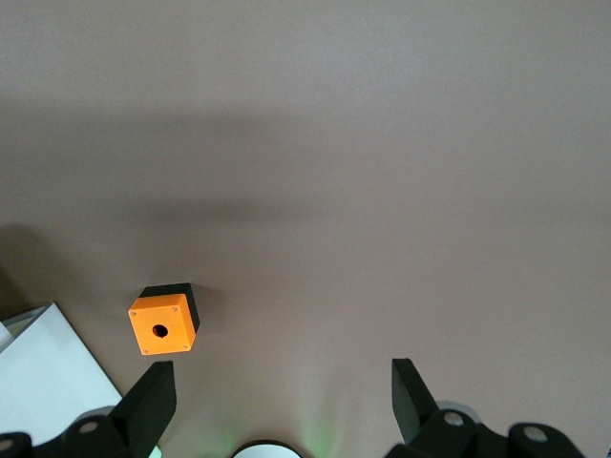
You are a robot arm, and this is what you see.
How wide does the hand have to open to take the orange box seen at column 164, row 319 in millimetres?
About 93 mm.
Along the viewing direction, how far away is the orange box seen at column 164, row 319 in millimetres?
Roughly 511 mm.
